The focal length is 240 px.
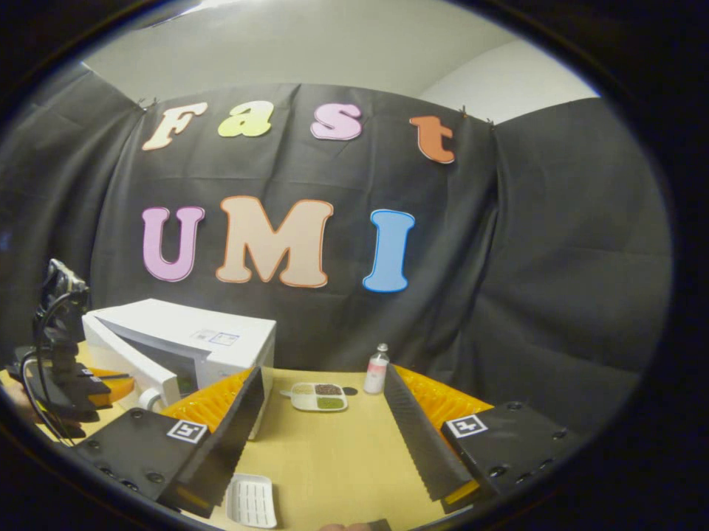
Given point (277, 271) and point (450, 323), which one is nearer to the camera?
point (277, 271)

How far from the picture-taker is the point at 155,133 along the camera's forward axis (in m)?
0.599

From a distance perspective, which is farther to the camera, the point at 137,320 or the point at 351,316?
the point at 351,316

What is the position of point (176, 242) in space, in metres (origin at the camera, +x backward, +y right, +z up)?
(-0.650, -0.621, 0.099)

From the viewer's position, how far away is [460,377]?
0.788 meters

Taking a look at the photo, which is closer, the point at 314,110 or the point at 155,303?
the point at 155,303

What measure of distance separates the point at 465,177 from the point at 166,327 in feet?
3.709

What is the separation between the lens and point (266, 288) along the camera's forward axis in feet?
2.349

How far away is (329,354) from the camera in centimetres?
76.2

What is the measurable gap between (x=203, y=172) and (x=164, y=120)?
0.512 meters

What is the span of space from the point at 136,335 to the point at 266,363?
30.2cm

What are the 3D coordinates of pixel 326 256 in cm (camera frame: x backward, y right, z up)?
(-75.3, -9.1, 3.4)

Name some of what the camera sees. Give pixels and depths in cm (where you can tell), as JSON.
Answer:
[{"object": "small bottle", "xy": [376, 369], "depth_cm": 63.8}, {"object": "food tray", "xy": [320, 397], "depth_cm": 57.6}, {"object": "white ribbed dish", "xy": [252, 500]}, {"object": "table", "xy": [320, 457]}]

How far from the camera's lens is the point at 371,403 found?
0.591m

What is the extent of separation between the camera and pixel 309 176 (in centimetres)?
74.3

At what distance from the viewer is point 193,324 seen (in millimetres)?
435

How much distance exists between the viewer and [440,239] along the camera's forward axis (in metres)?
0.820

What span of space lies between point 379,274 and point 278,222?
0.390 meters
